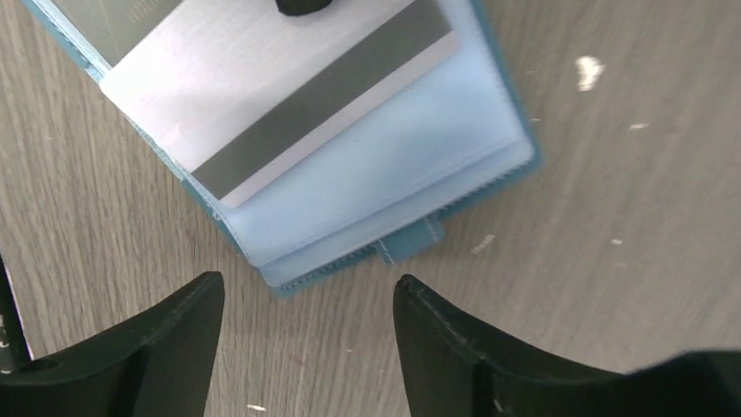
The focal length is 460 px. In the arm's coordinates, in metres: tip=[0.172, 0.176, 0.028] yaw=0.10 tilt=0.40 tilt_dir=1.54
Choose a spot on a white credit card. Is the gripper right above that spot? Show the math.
White credit card: at (246, 81)
Spot straight below the gripper: (304, 273)
Offset right in the picture: about -0.015 m
Offset up in the picture: about 0.064 m
Picture right, in the arm's axes = (cos(yaw), sin(yaw)) = (cos(0.10), sin(0.10)) = (0.995, 0.100)
Picture up, in the arm's axes = (-sin(yaw), cos(yaw)) = (-0.100, 0.995)
Move = offset right * picture right + offset up * picture up = -0.015 * (0.995, 0.100) + 0.064 * (-0.100, 0.995) = (-0.021, 0.062) m
Goal = tip + move = (0.172, 0.176) + (-0.021, 0.062) = (0.151, 0.238) m
Length of the move = sqrt((-0.021)^2 + 0.062^2) = 0.065 m
Lined up (within 0.02 m)? 0.065 >= 0.02, so no
